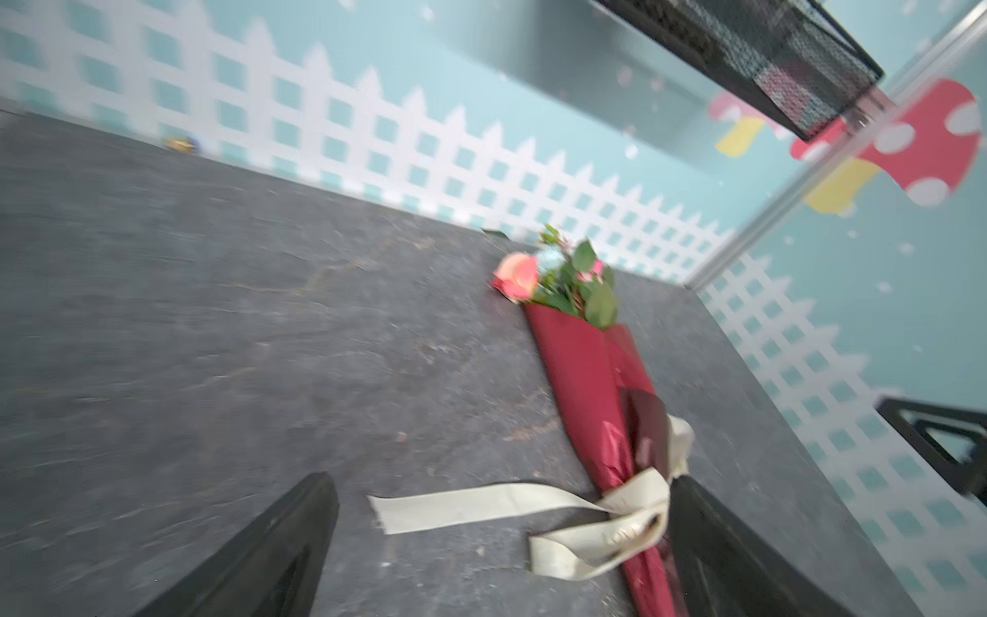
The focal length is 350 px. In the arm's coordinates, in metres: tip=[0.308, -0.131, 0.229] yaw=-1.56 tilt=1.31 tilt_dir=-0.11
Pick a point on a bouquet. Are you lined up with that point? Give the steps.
Bouquet: pixel (582, 374)
Going straight down, the gripper lands at: (355, 615)
Gap right in the image ≈ 0.192 m
Gap up in the image ≈ 0.204 m
Image right, in the arm's axes = (cos(yaw), sin(yaw)) = (cos(-1.56), sin(-1.56)) = (0.011, -1.000)
Image up, in the arm's axes = (-sin(yaw), cos(yaw)) = (1.000, 0.011)
Move = gap right × image right + gap up × image up = 0.192 × (0.011, -1.000) + 0.204 × (1.000, 0.011) = (0.206, -0.190) m
Target = tip + move = (0.308, -0.131) + (0.206, -0.190) = (0.514, -0.321) m
Distance to move = √(0.206² + (-0.190)²) = 0.280 m
Lined up (within 0.02 m)? 0.280 ≥ 0.02, so no
